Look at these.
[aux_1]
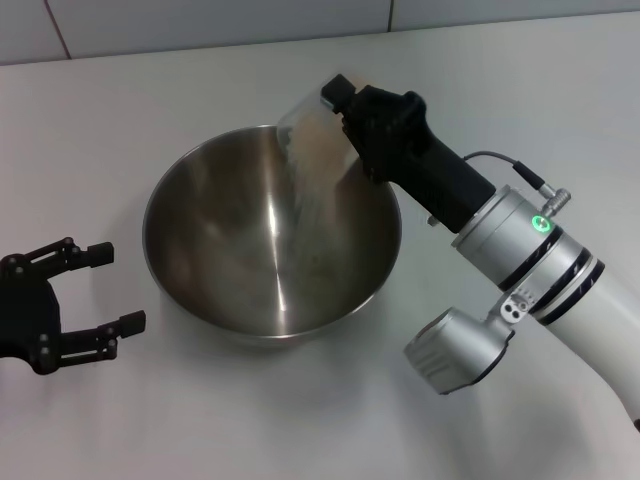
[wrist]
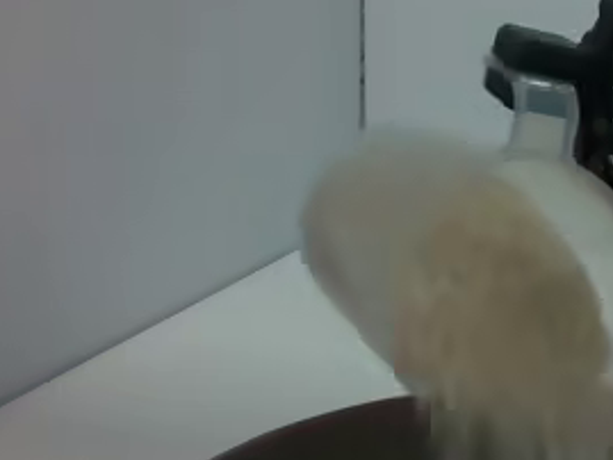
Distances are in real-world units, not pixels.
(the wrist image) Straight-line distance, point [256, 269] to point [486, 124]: 0.19 m.
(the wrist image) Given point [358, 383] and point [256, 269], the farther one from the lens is point [256, 269].
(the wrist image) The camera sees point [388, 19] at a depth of 0.91 m.
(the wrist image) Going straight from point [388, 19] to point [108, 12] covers 0.28 m.
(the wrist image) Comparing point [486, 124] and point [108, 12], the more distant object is point [486, 124].
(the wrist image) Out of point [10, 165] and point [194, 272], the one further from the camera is point [194, 272].
